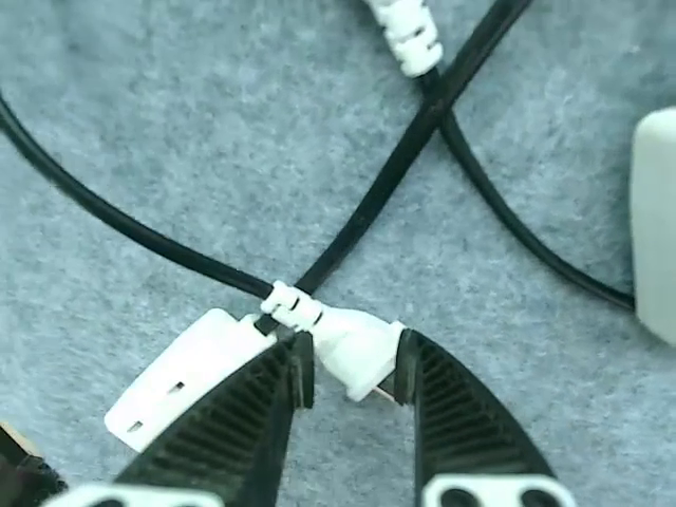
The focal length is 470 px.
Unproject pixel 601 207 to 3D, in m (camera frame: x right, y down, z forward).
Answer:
(0.055, -0.010, 0.104)

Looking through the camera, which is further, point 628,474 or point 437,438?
point 628,474

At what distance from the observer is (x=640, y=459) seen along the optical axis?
0.433ft

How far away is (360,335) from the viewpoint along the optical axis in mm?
122

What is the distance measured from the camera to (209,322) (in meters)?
0.138

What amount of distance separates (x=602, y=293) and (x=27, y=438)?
0.705ft

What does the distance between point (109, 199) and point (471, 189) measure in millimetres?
95

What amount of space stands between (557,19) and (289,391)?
9.6 centimetres

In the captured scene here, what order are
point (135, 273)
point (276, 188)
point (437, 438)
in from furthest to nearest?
point (135, 273), point (276, 188), point (437, 438)

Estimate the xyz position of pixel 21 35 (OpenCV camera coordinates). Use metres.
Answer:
(-0.079, -0.053, 0.114)

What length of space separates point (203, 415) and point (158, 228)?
5.9 centimetres

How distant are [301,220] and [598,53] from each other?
0.073m

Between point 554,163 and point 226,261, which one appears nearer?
point 554,163

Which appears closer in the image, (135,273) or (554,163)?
(554,163)

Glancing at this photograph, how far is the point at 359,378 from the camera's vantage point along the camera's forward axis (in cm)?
11.9

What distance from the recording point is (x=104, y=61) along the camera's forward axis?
11.3cm

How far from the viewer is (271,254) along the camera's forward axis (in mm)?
127

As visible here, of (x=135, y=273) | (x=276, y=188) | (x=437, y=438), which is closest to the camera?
(x=437, y=438)

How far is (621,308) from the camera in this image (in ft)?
0.372

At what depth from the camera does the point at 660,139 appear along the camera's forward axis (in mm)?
88

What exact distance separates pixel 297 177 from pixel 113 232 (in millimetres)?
58

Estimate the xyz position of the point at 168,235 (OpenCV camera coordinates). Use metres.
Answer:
(-0.050, -0.005, 0.131)

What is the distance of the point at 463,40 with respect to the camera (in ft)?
0.312
